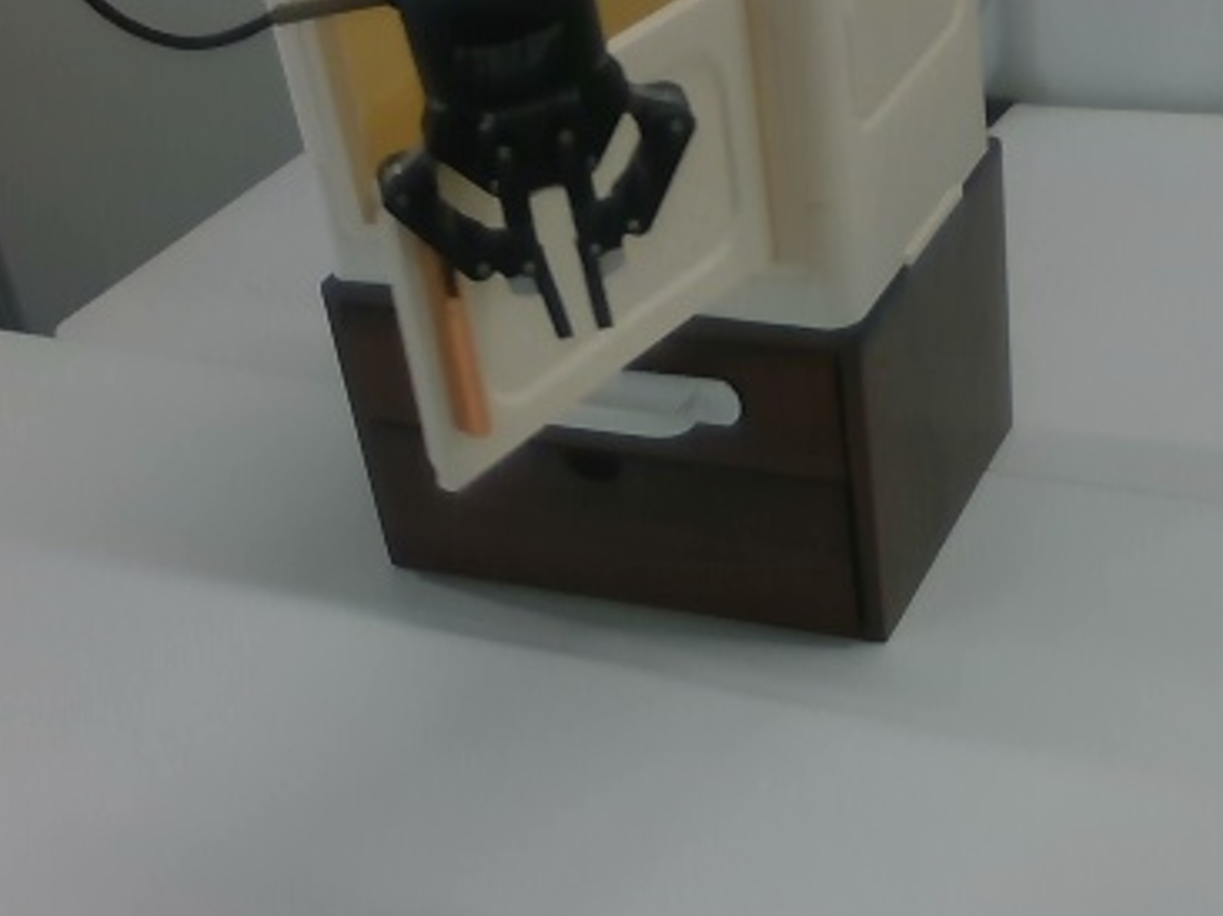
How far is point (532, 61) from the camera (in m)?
0.763
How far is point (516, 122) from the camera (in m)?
0.805
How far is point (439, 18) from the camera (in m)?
0.751
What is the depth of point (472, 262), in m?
0.840
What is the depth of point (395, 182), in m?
0.816
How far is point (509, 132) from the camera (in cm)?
80.7
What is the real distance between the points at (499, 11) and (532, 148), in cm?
7.8
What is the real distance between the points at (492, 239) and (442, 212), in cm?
3.1
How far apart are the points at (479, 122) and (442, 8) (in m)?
0.061
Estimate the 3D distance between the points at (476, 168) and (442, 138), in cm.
1.9
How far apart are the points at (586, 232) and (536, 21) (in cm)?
11.2
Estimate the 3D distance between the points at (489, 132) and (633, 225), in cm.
7.6
